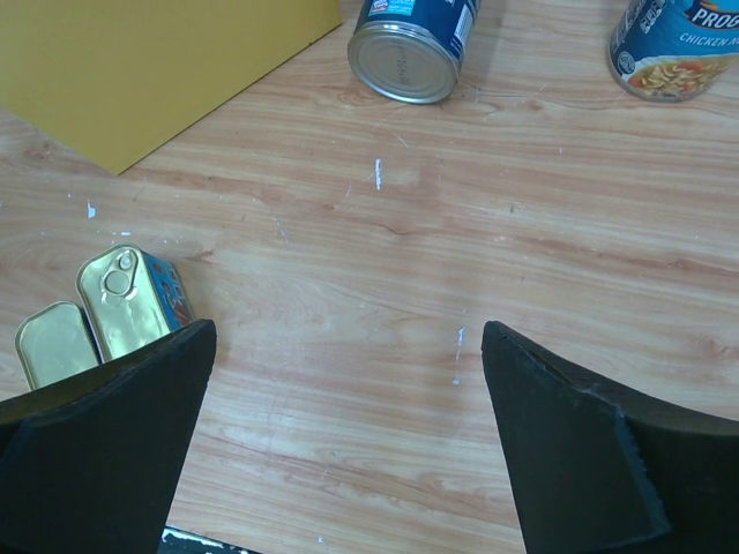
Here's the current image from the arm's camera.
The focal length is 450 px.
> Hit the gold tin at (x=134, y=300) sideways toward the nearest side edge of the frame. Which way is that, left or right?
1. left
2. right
1. left
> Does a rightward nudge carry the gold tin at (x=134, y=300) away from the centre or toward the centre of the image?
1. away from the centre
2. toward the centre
2. toward the centre
